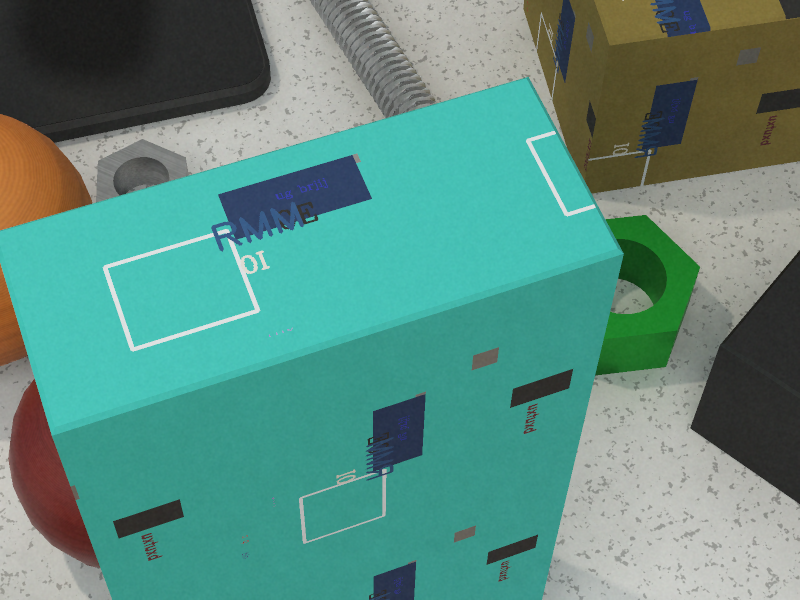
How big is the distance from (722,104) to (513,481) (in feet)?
0.60

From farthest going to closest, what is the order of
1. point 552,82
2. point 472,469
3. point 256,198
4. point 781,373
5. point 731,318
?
point 552,82
point 731,318
point 781,373
point 472,469
point 256,198

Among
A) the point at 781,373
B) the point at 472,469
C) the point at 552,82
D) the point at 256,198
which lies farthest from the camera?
the point at 552,82

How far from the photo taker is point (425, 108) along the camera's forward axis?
273mm

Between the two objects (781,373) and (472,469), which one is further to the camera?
(781,373)

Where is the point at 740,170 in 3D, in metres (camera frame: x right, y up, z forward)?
(0.103, 0.039, 0.494)

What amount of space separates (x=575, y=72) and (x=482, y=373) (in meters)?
0.21

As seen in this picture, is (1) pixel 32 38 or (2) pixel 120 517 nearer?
(2) pixel 120 517

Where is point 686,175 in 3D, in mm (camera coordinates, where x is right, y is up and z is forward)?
(86, 37, 491)

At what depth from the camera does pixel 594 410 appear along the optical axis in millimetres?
451

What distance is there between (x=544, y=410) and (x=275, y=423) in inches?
2.27

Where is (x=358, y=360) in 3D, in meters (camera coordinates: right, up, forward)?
(-0.007, -0.010, 0.256)

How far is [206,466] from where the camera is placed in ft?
0.88

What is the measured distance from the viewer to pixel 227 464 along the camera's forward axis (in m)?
0.27

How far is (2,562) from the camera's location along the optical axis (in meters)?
0.42

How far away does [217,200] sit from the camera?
26.3cm

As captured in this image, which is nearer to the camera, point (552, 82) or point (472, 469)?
point (472, 469)

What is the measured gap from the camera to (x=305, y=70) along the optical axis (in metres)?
0.51

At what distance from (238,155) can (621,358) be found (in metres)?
0.13

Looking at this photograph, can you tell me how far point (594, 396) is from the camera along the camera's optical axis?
0.45 metres

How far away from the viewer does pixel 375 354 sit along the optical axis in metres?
0.26

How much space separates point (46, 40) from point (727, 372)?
0.776 feet

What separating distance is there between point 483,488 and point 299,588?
0.140ft
